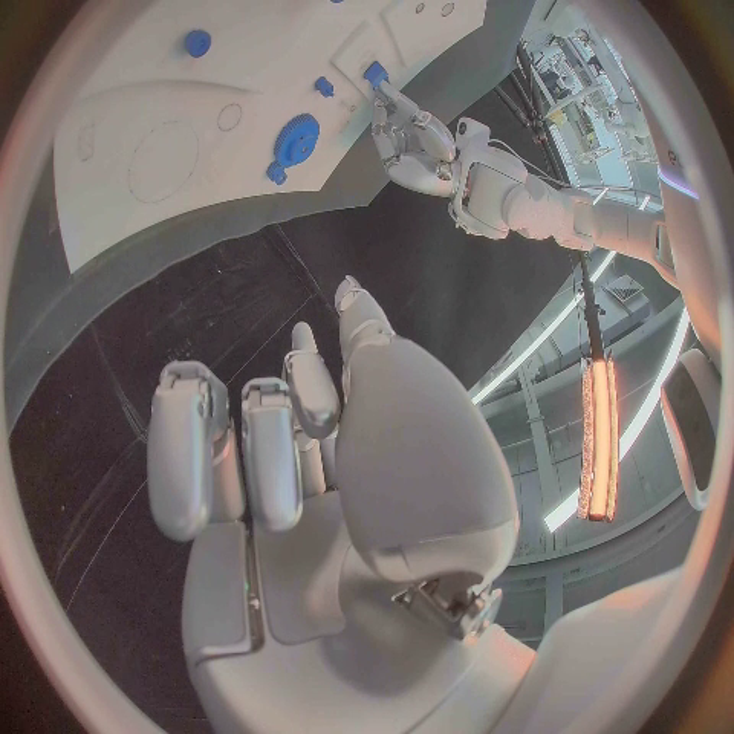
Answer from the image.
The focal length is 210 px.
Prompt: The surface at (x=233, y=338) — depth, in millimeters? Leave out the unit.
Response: 677

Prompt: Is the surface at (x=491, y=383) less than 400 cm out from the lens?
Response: yes

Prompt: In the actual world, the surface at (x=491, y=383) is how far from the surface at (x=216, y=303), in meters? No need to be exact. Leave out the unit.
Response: 2.62

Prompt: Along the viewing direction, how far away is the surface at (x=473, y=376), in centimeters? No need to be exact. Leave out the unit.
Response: 126

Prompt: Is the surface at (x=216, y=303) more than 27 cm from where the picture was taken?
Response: yes

